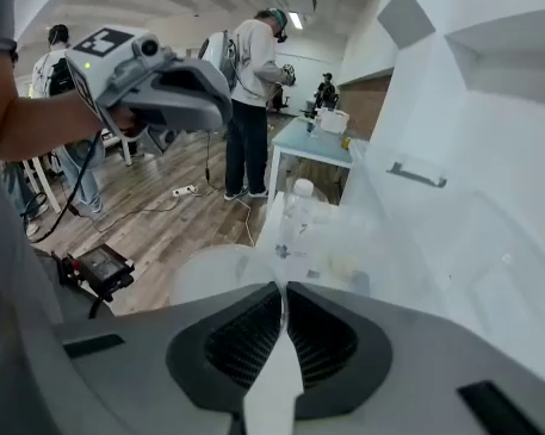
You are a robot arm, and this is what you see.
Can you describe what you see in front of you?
You see a room with a wood-look floor where people stand near a light blue table, a hand holds a white and grey gripper device on the left, and a clear bottle sits near your own dark-padded gripper.
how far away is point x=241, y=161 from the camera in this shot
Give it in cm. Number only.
166.7
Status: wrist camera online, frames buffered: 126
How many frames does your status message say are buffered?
126 frames
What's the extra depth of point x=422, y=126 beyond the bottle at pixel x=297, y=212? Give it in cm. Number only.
6.7
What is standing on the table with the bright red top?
The tabletop is light blue, not red; a white container is on it.
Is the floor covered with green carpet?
No, the floor has a wood-plank look.
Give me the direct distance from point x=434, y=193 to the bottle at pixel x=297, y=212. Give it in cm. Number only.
39.9
